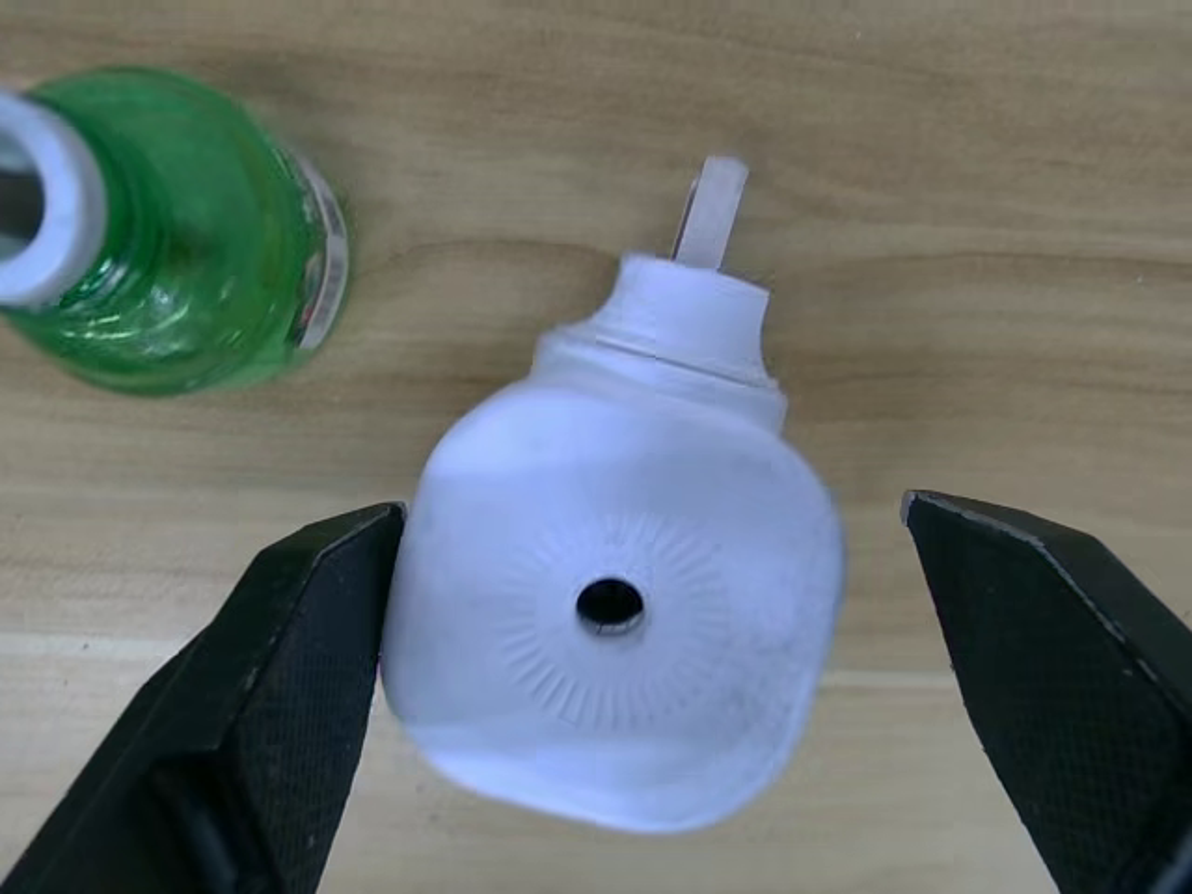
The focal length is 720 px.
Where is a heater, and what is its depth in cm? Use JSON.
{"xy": [617, 643], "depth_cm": 8.5}
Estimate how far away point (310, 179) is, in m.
0.102
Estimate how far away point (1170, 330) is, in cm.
12.5
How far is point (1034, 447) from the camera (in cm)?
12.7
